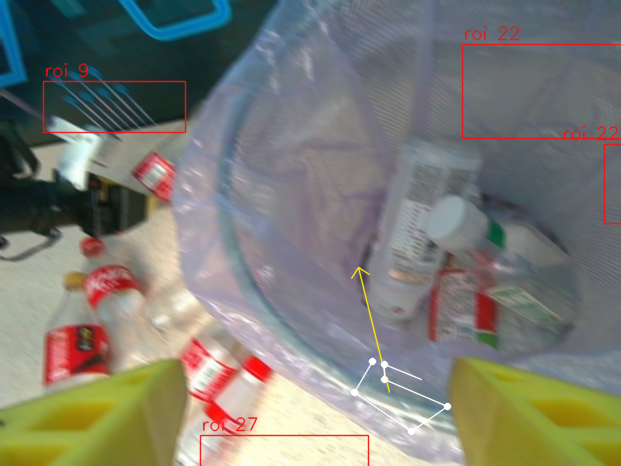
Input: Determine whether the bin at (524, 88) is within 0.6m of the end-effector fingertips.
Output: Yes
